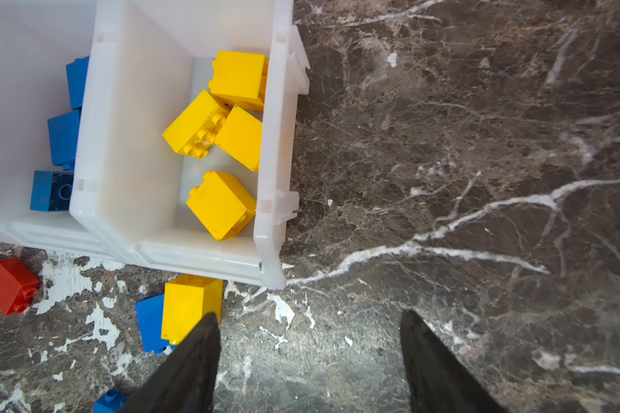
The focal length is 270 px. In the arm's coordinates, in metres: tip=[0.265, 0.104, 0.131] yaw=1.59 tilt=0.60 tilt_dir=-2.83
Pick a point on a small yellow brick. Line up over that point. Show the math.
Small yellow brick: at (194, 293)
Where the gripper would land: (335, 257)
Gap right in the image ≈ -0.102 m
Gap up in the image ≈ -0.022 m
Image right, in the arm's axes = (cos(yaw), sin(yaw)) = (cos(1.59), sin(1.59)) = (-0.019, 1.000)
Image up, in the arm's axes = (-sin(yaw), cos(yaw)) = (-1.000, -0.019)
Move = gap right * image right + gap up * image up = -0.102 * (-0.019, 1.000) + (-0.022) * (-1.000, -0.019) = (0.024, -0.102) m
Goal = tip + move = (0.265, 0.104) + (0.024, -0.102) = (0.289, 0.002) m
Distance to move = sqrt(0.024^2 + (-0.102)^2) = 0.105 m
Lined up before moving (within 0.02 m)? 0.105 >= 0.02, so no
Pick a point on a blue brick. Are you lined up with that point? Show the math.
Blue brick: at (52, 185)
Where the gripper would land: (335, 257)
Gap right in the image ≈ -0.234 m
Gap up in the image ≈ 0.056 m
Image right, in the arm's axes = (cos(yaw), sin(yaw)) = (cos(1.59), sin(1.59)) = (-0.019, 1.000)
Image up, in the arm's axes = (-sin(yaw), cos(yaw)) = (-1.000, -0.019)
Move = gap right * image right + gap up * image up = -0.234 * (-0.019, 1.000) + 0.056 * (-1.000, -0.019) = (-0.052, -0.235) m
Goal = tip + move = (0.265, 0.104) + (-0.052, -0.235) = (0.213, -0.131) m
Distance to move = sqrt((-0.052)^2 + (-0.235)^2) = 0.241 m
Lined up (within 0.02 m)? 0.241 >= 0.02, so no
